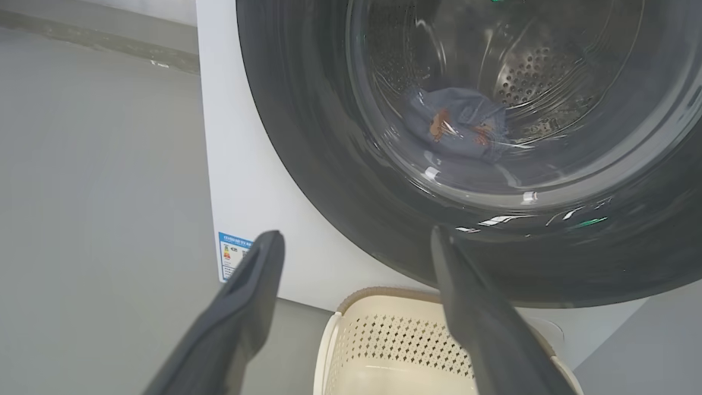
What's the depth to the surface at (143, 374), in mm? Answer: 456 millimetres
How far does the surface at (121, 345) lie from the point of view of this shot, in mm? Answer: 477 millimetres
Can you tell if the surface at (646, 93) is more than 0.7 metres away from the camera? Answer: Nope
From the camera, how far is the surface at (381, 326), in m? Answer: 0.520 metres
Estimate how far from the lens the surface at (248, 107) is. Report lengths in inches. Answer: 15.4 inches
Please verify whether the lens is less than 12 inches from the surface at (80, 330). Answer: Nope
